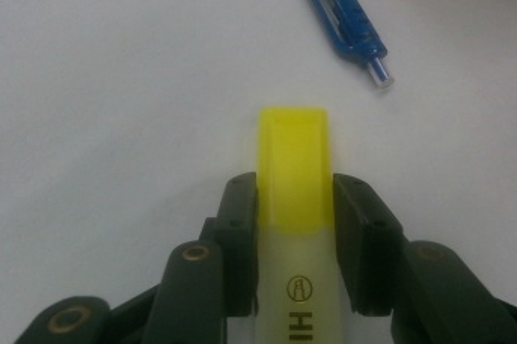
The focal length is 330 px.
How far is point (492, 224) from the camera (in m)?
0.115
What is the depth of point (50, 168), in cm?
11.5
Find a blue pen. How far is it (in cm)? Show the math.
Pixel: (357, 44)
Endpoints: (336, 51), (373, 28)
Size in pixels = √((373 - 336)² + (51 - 28)²) = 44 px
Actual size ≈ 1.6 cm
Depth = focal length · actual size / size in pixels = 330 · 1.6 / 44 = 12.0 cm
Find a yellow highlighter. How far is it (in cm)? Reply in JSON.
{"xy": [297, 322], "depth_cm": 7.8}
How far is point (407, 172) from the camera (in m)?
0.119
